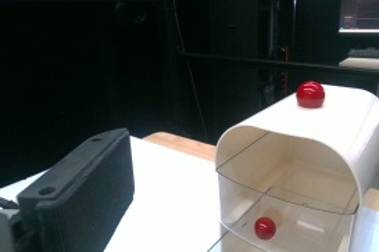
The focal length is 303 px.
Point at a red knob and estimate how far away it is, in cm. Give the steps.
Pixel: (310, 93)
Opposite edges: (296, 94), (325, 94)
Apparent size = 325 − 296 = 29 px
Physical size ≈ 2.5 cm
Depth = focal length × physical size ÷ apparent size = 303 × 2.5 ÷ 29 = 26.1 cm
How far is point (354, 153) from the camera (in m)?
0.216
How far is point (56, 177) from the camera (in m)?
0.065
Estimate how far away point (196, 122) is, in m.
1.832
